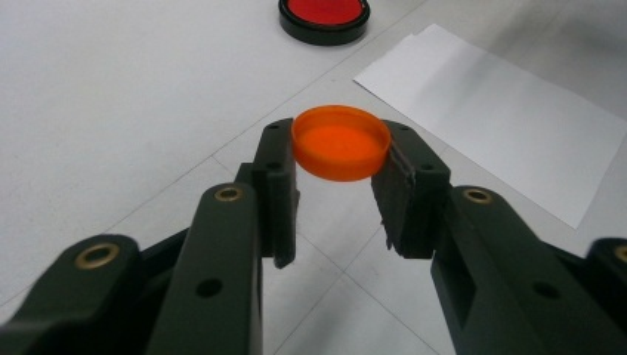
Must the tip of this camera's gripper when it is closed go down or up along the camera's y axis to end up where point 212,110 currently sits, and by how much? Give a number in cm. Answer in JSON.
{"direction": "up", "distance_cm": 3.6}

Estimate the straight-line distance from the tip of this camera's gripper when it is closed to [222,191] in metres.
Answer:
0.04

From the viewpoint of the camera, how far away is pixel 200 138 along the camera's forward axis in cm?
18.0

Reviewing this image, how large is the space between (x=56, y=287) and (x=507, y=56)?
0.29 metres

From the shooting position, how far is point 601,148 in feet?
0.65

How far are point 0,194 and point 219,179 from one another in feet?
0.34

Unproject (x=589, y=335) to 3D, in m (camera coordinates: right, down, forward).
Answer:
(0.040, 0.023, 0.046)

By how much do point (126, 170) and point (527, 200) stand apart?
0.699ft

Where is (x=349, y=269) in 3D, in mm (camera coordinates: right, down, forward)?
(16, 42, 146)

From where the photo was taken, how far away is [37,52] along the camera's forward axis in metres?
0.21

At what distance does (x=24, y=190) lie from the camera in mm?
155

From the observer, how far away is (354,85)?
21.3 centimetres

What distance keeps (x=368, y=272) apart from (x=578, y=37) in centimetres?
27.7

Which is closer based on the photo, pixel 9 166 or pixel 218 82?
pixel 9 166

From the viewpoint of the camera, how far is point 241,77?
0.21 metres

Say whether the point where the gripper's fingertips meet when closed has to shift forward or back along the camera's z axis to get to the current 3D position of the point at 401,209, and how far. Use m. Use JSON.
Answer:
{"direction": "back", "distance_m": 0.020}

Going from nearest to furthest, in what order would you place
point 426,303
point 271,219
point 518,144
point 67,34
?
1. point 271,219
2. point 426,303
3. point 518,144
4. point 67,34

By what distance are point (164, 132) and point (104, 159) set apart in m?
0.03

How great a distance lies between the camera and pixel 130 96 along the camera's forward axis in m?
0.19

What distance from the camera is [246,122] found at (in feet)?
0.62

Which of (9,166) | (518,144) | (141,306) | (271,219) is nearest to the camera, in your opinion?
(141,306)

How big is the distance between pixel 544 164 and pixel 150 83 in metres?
0.24

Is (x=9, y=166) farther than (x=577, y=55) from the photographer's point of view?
No

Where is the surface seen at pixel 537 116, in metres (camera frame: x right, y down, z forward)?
(0.147, -0.041, 0.209)

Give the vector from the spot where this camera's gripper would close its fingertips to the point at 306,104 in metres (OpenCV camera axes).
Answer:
(-0.009, -0.041, 0.092)

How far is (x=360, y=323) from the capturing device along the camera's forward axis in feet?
0.44
